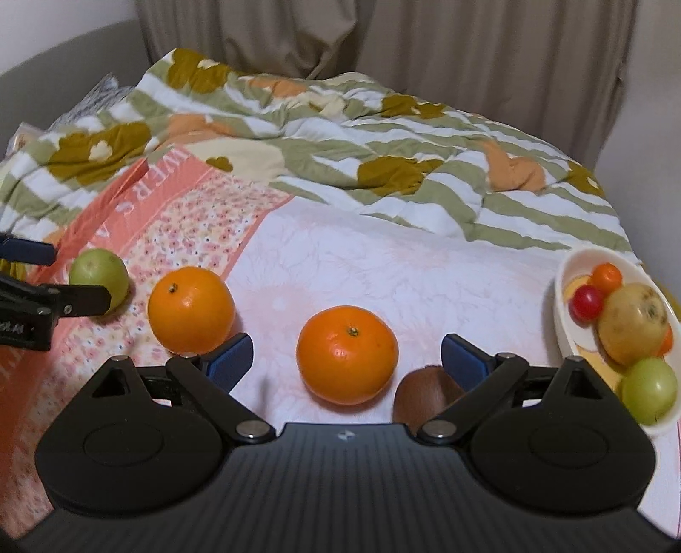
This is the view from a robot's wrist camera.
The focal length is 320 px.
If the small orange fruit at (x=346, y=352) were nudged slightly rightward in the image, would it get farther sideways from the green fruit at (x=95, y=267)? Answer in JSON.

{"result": "yes"}

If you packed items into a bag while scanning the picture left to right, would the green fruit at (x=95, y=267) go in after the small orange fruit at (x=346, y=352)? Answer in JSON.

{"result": "no"}

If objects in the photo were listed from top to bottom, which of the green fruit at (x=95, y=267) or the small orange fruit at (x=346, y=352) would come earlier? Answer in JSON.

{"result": "the green fruit"}

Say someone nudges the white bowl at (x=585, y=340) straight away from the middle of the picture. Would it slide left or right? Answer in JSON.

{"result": "right"}

